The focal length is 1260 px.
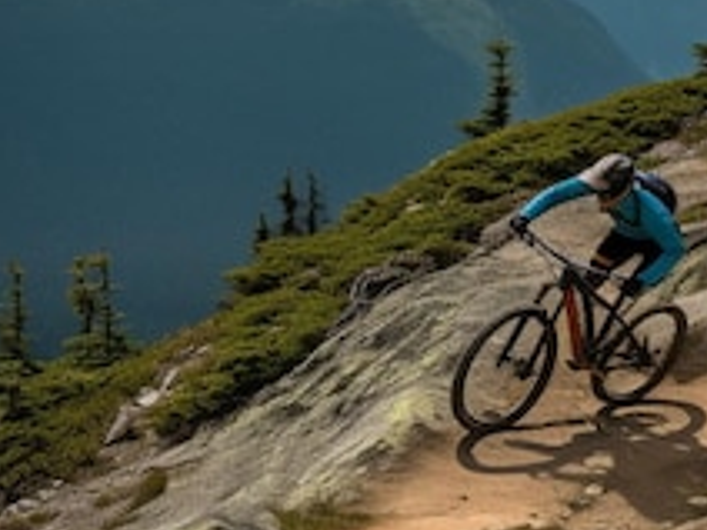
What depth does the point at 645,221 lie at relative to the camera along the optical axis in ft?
50.9

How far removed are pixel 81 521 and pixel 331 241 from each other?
47.4 feet

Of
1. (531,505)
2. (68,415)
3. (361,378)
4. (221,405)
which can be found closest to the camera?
(531,505)

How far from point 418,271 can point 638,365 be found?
38.1 ft

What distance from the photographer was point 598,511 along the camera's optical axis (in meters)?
14.3

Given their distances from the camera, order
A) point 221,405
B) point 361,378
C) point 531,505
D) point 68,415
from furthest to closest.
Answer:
point 68,415 > point 221,405 > point 361,378 > point 531,505

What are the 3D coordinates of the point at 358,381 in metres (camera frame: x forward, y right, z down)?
(21.09, 0.09, 1.94)

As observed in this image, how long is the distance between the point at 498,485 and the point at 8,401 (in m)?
22.8

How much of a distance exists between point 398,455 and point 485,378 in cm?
163

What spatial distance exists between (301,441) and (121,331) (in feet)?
171

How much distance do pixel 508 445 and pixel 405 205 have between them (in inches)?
849

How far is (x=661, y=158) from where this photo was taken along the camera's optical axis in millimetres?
35609

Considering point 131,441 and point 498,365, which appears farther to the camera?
point 131,441

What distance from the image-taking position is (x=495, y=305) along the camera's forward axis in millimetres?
21400

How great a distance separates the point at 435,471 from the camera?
1617cm

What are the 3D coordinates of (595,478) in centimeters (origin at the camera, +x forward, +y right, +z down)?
(1518, 290, 255)

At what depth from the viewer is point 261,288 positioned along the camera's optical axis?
34.8 meters

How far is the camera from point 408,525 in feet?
49.4

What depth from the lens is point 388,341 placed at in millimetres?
22137

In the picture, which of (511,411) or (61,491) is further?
(61,491)

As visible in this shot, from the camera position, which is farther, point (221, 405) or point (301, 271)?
point (301, 271)

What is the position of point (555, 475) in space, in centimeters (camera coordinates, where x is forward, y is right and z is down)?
(1546, 247, 256)

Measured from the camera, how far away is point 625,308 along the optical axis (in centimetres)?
1635
